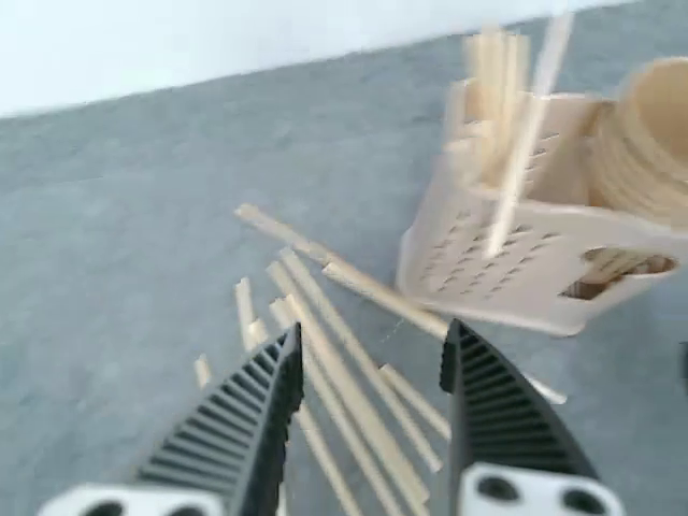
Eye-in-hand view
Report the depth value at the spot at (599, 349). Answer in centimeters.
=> 36.1cm
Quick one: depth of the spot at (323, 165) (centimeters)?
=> 41.9cm
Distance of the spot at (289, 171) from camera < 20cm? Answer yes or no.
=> no
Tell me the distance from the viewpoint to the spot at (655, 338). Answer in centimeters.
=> 36.8cm
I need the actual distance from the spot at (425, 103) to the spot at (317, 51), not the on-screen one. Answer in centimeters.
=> 11.7cm
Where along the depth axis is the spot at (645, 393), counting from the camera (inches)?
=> 13.7in
